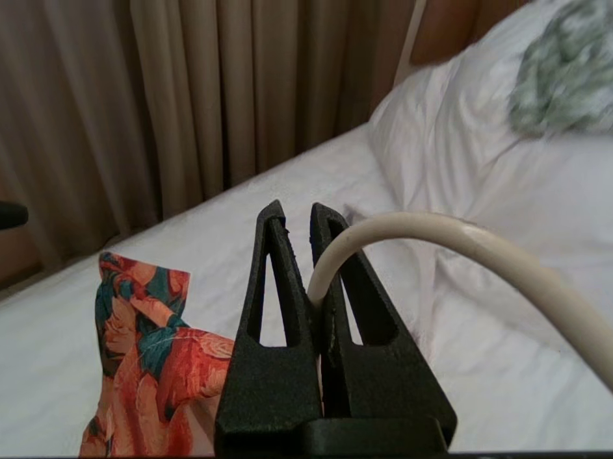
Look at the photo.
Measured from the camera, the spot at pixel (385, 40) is 1902 millimetres away.
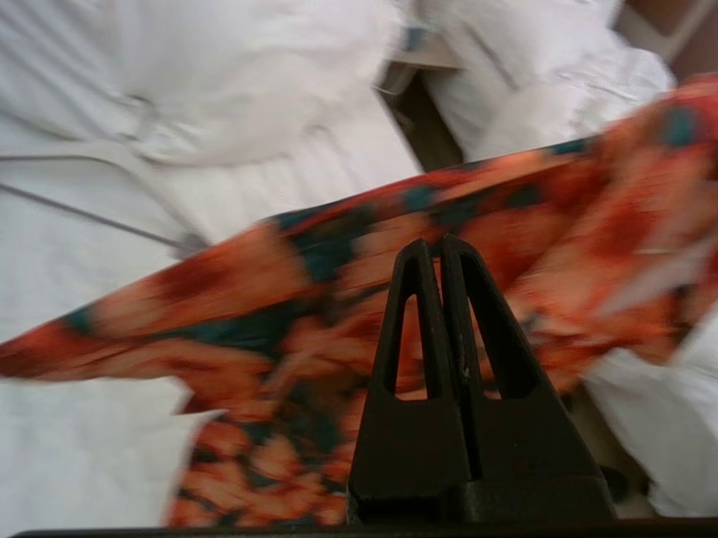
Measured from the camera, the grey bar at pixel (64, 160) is 874 millimetres away.
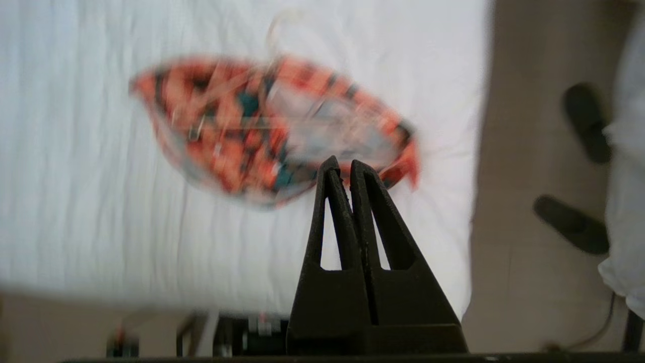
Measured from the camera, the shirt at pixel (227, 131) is 612 millimetres away.
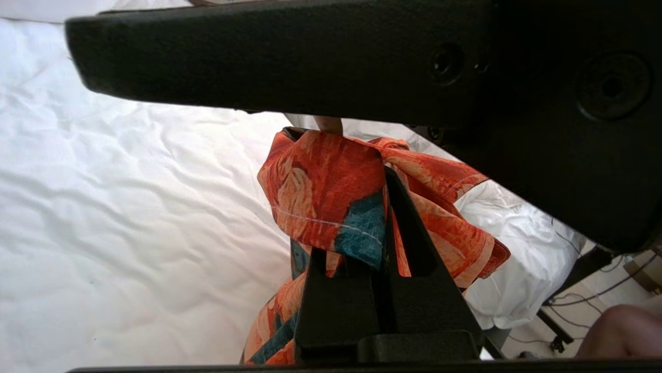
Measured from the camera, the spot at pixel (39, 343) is 312 millimetres away.
